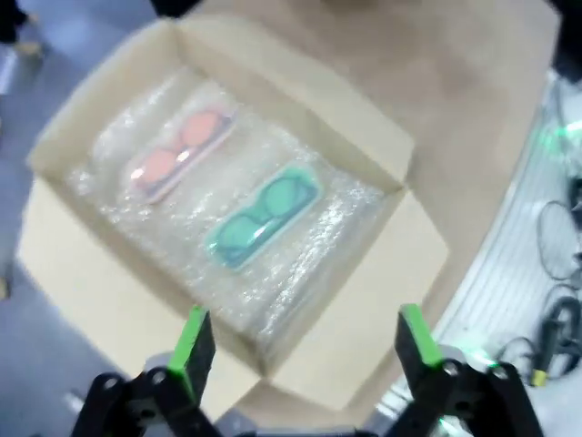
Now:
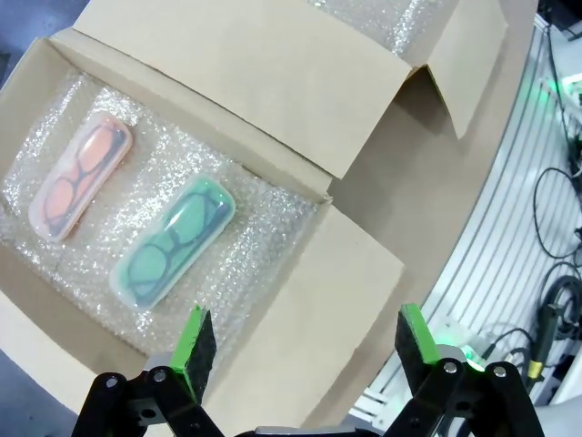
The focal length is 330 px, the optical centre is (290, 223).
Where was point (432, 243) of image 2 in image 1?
[464, 241]
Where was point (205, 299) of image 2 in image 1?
[284, 270]
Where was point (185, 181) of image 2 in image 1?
[278, 166]
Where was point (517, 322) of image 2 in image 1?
[523, 333]
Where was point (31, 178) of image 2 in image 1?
[125, 145]
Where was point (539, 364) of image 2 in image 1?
[542, 373]
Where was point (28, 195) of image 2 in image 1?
[120, 159]
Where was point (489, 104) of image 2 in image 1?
[508, 139]
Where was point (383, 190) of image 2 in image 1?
[429, 195]
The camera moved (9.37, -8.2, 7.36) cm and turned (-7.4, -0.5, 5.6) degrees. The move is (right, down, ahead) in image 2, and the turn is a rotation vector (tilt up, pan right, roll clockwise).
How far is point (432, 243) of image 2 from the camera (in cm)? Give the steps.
Match in image 1: (464, 241)
Lens distortion: too large to triangulate
Estimated depth ≈ 37.8 cm
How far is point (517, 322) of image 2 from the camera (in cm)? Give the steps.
Match in image 1: (523, 333)
Lens distortion: too large to triangulate
Estimated depth ≈ 54.6 cm
